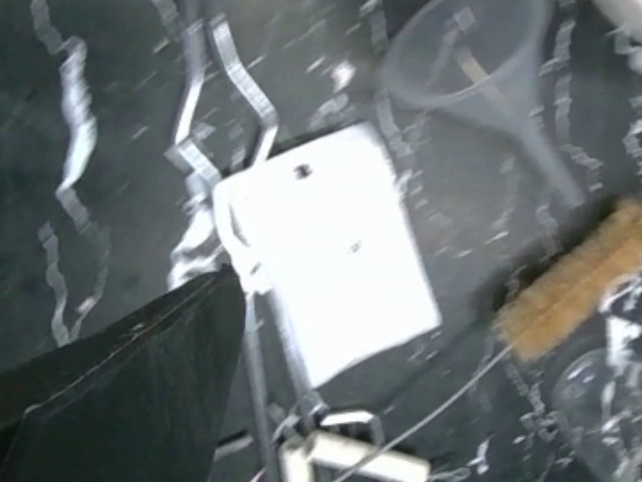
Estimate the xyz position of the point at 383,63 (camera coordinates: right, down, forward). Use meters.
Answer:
(0.024, -0.067, 0.285)

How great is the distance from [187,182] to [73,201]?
38 millimetres

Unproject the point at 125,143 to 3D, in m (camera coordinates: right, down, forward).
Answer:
(-0.066, -0.034, 0.279)

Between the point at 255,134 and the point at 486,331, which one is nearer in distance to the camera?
the point at 255,134

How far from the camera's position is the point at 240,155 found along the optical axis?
28.8 cm

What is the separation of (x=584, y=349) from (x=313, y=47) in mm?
184

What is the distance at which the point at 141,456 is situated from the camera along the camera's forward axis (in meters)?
0.111

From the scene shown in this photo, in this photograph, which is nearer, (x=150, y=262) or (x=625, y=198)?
(x=150, y=262)

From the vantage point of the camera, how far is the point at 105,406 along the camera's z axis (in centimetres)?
10.0

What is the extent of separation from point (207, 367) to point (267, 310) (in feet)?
0.554

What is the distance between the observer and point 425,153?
30.1 centimetres

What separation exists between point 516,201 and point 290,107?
102mm

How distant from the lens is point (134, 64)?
0.892 ft

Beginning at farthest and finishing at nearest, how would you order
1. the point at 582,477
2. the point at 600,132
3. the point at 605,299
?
the point at 582,477 > the point at 605,299 > the point at 600,132

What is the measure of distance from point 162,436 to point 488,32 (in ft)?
0.710

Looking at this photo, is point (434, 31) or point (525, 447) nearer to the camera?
point (434, 31)

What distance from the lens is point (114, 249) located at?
29.0 centimetres

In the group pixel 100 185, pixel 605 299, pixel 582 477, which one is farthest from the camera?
pixel 582 477

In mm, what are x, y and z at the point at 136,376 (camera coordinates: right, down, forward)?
(-24, 18, 109)

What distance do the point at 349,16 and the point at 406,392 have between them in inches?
6.20

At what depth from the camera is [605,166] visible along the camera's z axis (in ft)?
1.045

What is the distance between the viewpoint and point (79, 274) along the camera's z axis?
29.0 cm

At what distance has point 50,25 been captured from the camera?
0.264 meters
